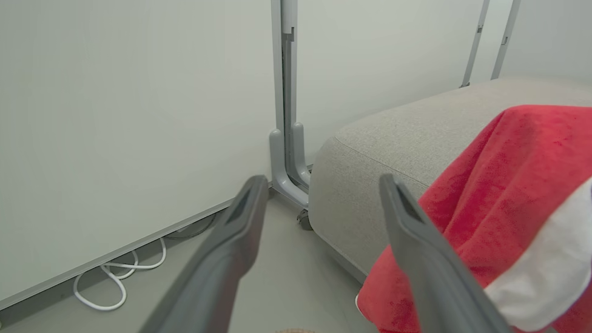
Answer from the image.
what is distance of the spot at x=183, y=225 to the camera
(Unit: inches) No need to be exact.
About 31 inches from the camera.
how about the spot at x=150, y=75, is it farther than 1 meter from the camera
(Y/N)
N
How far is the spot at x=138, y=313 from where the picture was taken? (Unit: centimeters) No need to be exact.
I'd estimate 64 centimeters.
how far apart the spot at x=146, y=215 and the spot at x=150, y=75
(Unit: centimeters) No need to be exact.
It's about 31 centimeters.
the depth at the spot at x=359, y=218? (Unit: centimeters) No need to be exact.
It's about 52 centimeters away.
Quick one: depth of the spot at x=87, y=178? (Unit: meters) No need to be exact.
The depth is 0.60 meters.
